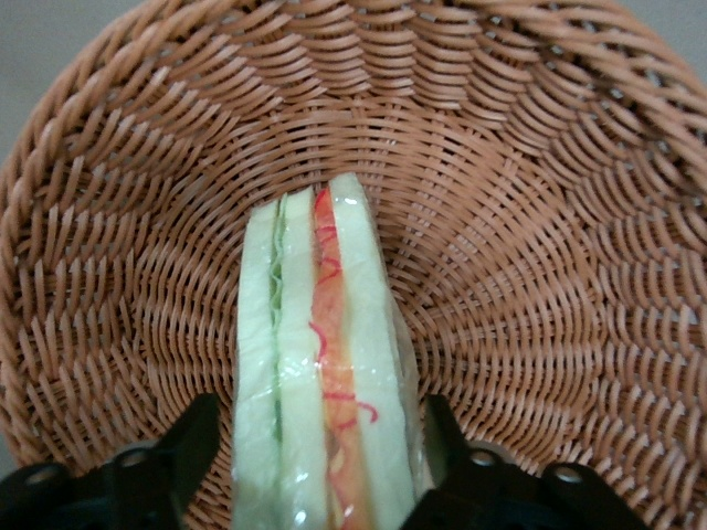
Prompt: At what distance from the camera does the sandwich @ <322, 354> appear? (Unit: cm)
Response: Roughly 12.4 cm.

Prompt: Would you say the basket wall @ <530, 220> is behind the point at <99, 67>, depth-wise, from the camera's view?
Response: Yes.

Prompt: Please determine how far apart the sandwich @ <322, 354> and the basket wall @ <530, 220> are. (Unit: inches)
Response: Roughly 4.2 in.

